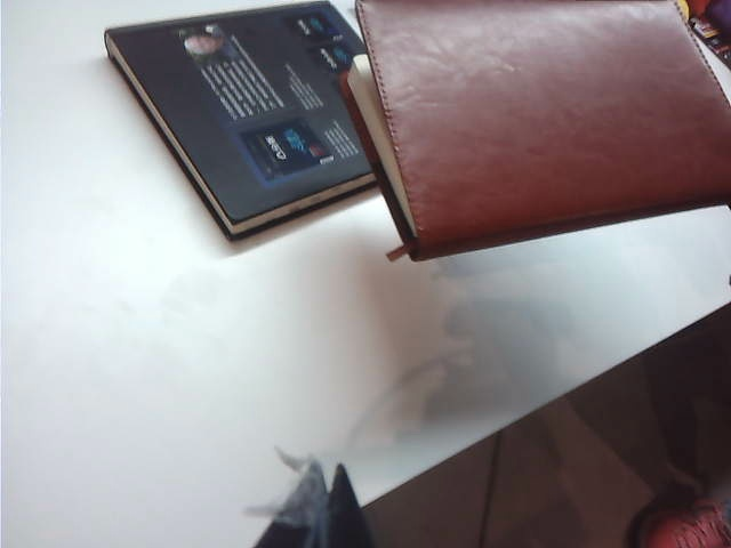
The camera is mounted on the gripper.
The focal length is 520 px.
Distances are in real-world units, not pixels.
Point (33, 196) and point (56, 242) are 0.035 meters apart.
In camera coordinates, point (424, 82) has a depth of 0.258 meters.
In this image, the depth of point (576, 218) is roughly 0.255 meters.
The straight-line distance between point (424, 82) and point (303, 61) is 0.194 meters.
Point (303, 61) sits 0.416 meters from the camera.
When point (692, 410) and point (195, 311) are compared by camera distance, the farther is point (692, 410).
